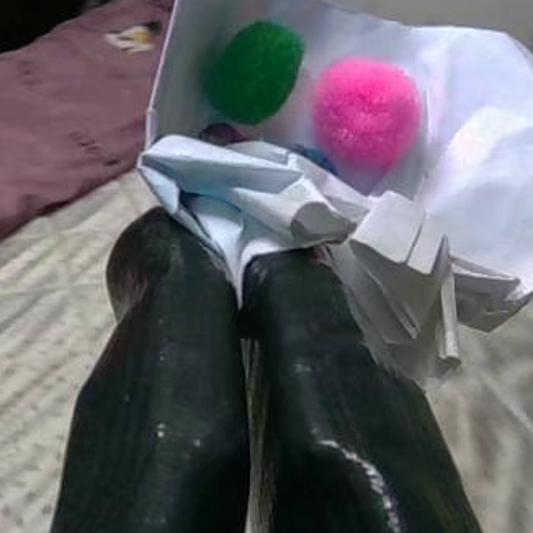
<question>Does moving the green pompom near (254, 72) leftward, as the camera sees it, eat into the gap between it and the pink pompom near (365, 111)?</question>
<answer>No.</answer>
<question>If the wrist rolled 180 degrees so the camera is upside down, would the green pompom near (254, 72) show up to the right or left of the pink pompom near (365, 111)?</question>
<answer>Right.</answer>
